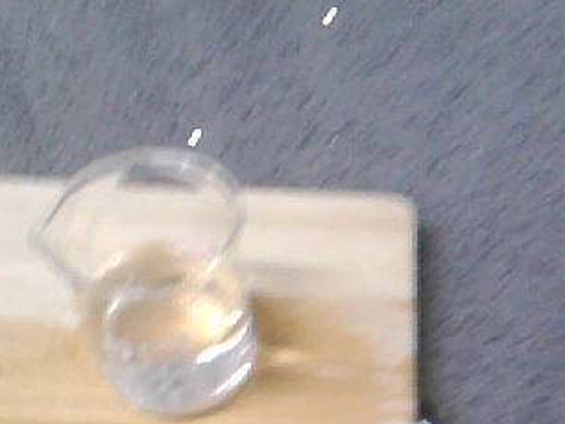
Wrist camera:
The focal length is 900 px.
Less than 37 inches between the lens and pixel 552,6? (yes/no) yes
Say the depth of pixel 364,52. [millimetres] 397 millimetres
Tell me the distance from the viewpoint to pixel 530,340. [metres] 0.283 metres
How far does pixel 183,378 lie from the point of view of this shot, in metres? 0.242 metres
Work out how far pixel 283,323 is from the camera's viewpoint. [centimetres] 27.1 centimetres
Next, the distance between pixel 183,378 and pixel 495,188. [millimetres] 150 millimetres
